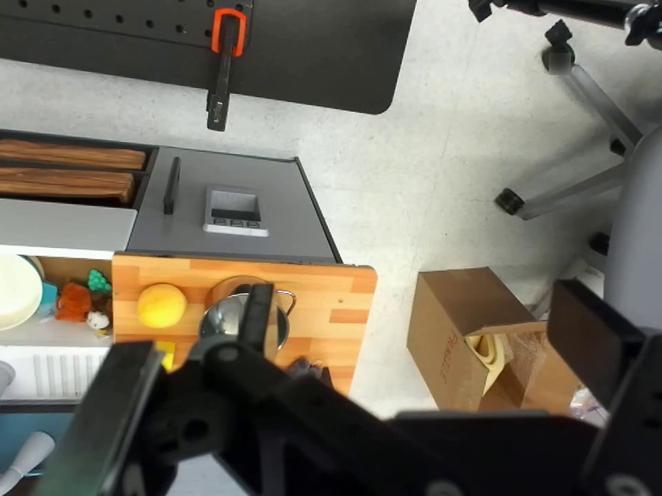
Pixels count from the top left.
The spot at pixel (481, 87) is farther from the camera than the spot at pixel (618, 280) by 0.257 metres.
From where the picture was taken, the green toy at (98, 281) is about 0.800 metres away.
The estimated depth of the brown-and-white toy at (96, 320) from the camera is 0.777 metres.
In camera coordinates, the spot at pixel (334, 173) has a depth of 1.311 metres.
